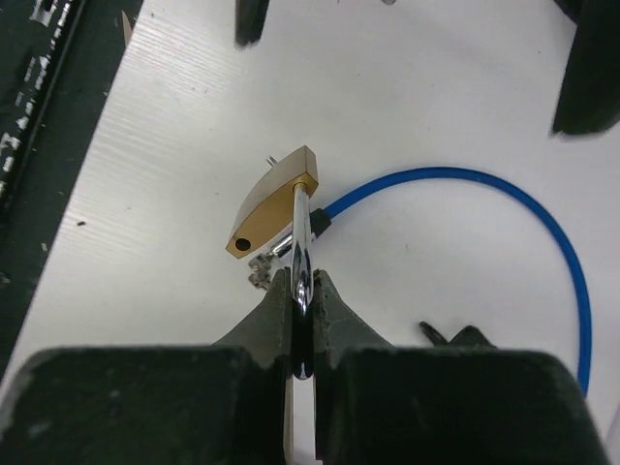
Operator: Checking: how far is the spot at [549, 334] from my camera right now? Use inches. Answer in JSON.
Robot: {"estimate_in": 18.1}
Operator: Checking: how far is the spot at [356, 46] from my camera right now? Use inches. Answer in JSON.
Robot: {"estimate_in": 14.0}
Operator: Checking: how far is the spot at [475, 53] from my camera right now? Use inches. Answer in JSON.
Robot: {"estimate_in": 15.4}
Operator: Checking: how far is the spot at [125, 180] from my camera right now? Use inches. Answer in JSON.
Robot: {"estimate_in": 12.4}
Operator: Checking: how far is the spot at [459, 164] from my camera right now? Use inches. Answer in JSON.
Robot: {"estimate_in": 15.7}
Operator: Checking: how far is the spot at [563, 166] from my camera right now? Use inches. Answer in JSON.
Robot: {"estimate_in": 17.2}
